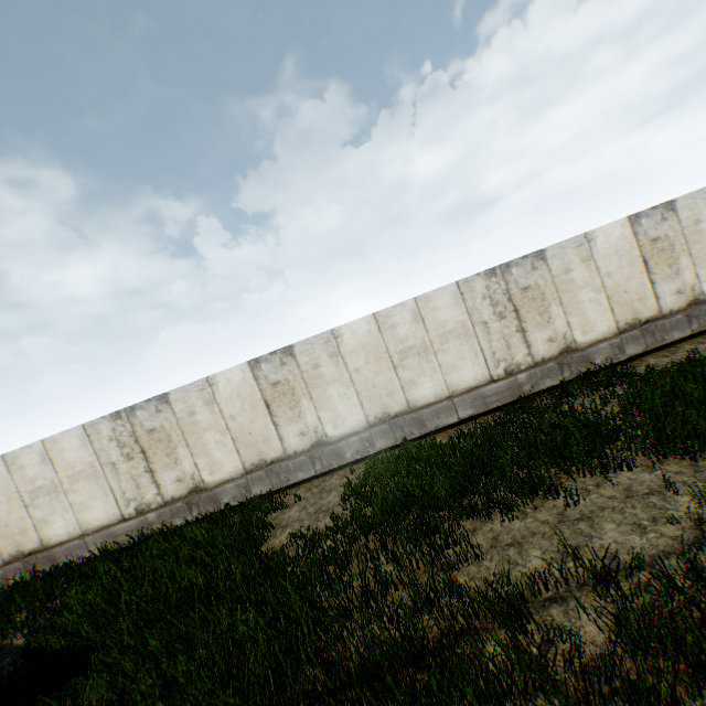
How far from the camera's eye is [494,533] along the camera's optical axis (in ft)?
17.1

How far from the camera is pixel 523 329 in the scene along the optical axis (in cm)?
969

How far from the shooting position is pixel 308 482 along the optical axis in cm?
995

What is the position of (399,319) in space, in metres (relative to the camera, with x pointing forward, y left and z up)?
(9.66, -1.28, 0.92)

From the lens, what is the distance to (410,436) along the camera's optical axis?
32.2ft

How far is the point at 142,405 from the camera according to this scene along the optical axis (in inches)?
384

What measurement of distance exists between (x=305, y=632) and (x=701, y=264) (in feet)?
41.9

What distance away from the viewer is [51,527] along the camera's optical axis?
995 centimetres

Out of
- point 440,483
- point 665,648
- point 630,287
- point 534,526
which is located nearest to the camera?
point 665,648

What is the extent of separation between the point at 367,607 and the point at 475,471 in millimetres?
3167

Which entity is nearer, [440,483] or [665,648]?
[665,648]

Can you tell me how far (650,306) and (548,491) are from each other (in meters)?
7.38

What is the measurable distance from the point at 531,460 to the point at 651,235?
7694mm

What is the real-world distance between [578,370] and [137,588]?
11423mm

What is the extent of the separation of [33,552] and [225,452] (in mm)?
6169

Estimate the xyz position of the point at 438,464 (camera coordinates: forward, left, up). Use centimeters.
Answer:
(738, -179, -234)

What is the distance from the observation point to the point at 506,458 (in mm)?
6355

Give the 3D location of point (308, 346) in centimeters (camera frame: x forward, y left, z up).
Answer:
(969, 123, 17)

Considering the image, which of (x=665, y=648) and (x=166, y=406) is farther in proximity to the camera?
(x=166, y=406)

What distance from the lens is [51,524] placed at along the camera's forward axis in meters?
9.94

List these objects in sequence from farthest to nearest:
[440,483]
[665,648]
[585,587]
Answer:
[440,483], [585,587], [665,648]

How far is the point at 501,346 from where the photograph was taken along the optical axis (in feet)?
31.9

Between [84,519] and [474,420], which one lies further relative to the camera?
[84,519]
